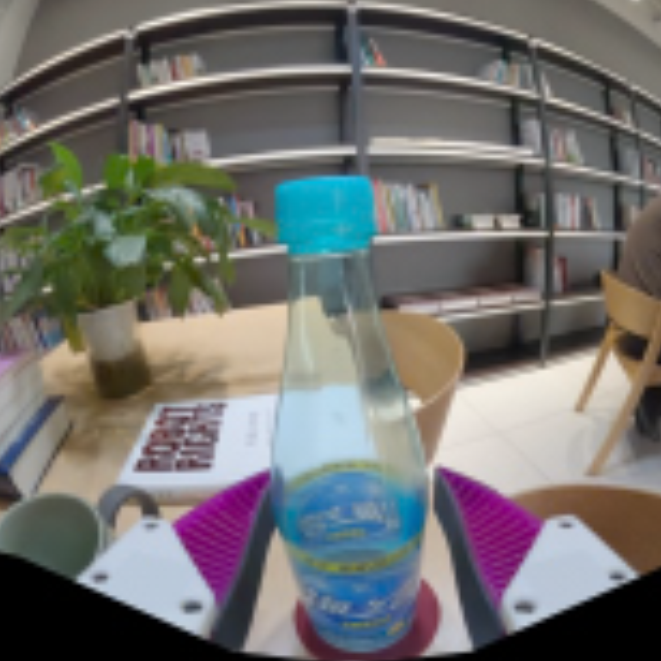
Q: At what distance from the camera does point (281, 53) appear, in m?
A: 1.5
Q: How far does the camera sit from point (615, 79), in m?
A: 1.6
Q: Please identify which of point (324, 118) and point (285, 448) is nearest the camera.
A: point (285, 448)
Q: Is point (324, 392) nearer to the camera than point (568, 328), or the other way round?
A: point (324, 392)
